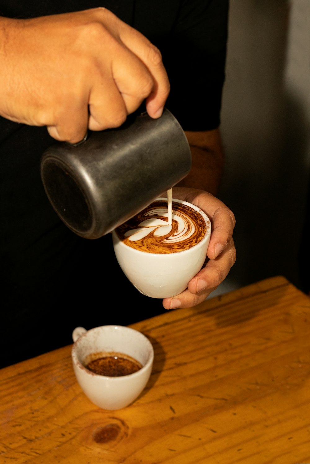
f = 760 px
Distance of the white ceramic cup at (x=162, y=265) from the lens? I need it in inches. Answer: About 26.5 in.
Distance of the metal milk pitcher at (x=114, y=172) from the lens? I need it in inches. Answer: About 23.2 in.
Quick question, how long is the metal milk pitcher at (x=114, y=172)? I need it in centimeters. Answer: close to 11.9 cm
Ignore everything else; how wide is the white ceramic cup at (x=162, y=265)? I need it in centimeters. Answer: Maybe 8.8 cm.
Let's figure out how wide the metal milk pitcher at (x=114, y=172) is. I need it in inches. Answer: My estimate is 2.9 in.
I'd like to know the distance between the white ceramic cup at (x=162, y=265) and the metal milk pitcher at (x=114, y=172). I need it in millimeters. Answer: Around 119 mm.
